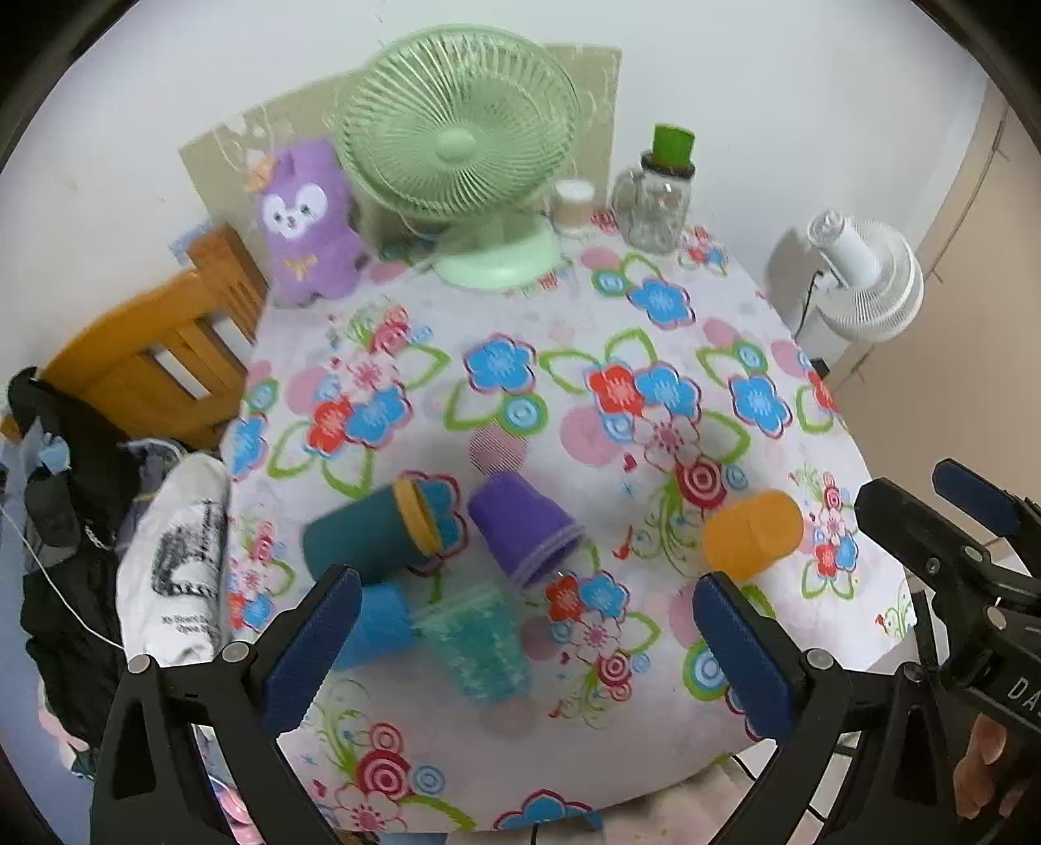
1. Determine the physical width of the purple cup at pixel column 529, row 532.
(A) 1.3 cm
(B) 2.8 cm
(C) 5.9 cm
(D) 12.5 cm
C
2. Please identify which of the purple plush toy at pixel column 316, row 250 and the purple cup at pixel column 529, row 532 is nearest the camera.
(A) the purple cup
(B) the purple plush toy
A
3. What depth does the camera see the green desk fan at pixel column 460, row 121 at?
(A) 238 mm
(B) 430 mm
A
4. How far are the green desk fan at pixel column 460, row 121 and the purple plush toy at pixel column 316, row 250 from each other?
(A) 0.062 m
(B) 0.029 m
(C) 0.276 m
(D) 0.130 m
C
